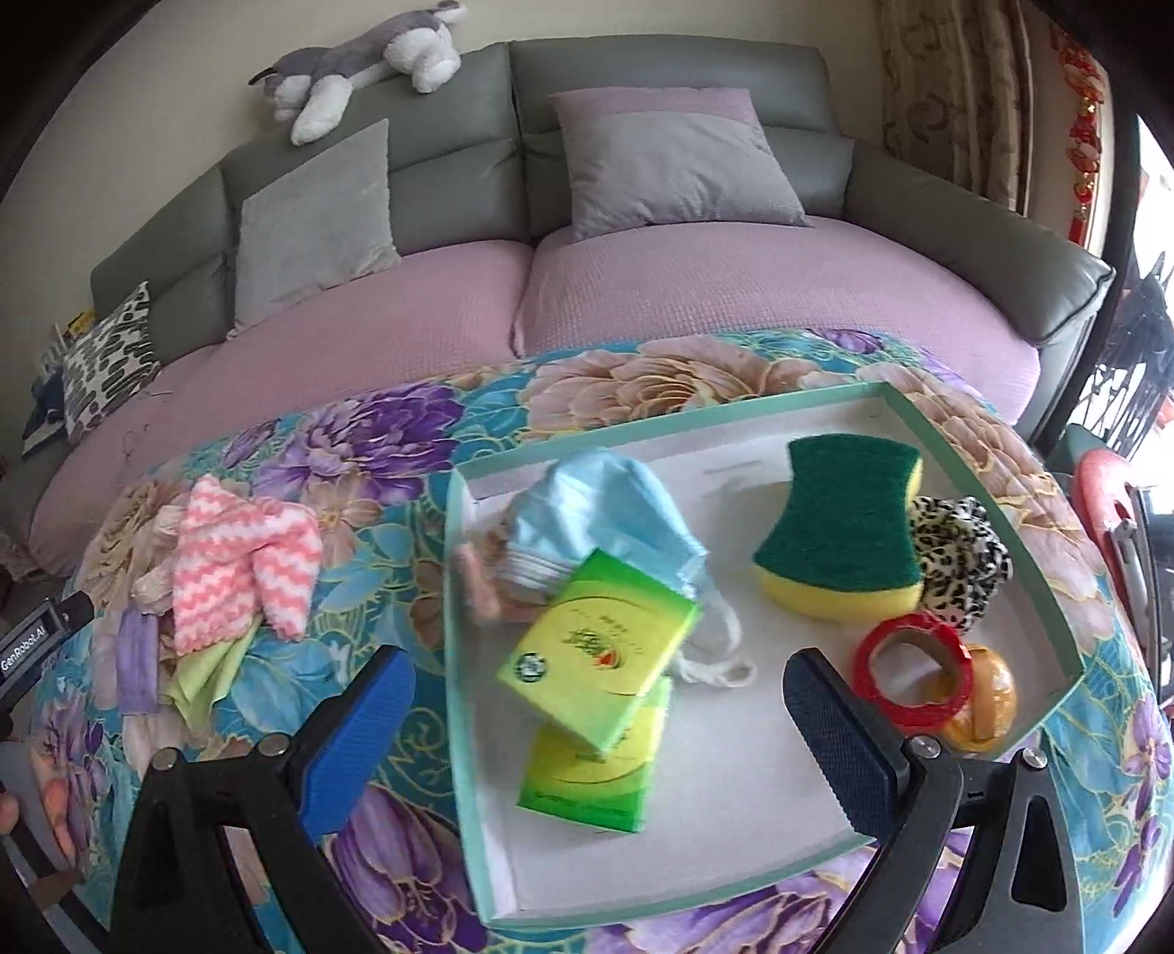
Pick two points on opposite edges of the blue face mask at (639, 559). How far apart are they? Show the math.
True size ≈ 10.8 cm
Endpoints: (515, 497), (727, 603)
Size in pixels = sqrt((727 - 515)^2 + (603 - 497)^2) = 237 px
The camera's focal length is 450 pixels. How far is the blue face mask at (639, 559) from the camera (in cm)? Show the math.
Distance from the camera = focal length * true size / size in pixels = 450 * 10.8 / 237 = 20.5 cm
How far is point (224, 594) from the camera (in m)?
0.220
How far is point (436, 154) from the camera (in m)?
0.680
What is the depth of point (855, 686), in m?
0.155
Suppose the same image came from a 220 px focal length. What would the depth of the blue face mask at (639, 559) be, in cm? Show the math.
Distance from the camera = focal length * true size / size in pixels = 220 * 10.8 / 237 = 10.0 cm
